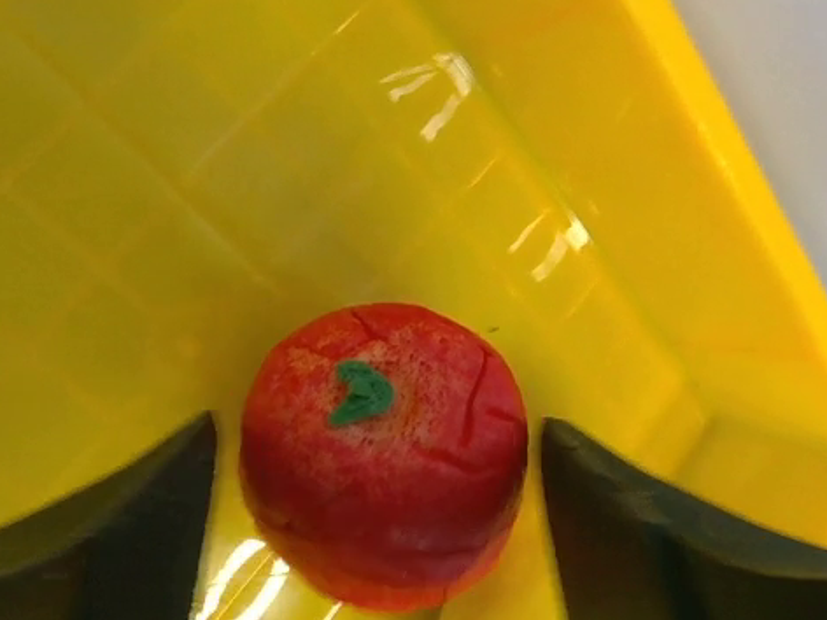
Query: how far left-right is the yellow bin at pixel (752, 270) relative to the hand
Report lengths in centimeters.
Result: 9.6 centimeters right
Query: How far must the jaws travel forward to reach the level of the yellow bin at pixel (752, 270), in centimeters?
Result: 4.8 centimeters
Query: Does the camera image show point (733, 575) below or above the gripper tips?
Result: below
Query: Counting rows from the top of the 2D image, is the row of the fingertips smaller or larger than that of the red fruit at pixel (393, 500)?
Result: smaller
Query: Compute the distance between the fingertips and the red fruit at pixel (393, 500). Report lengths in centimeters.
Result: 2.5 centimeters
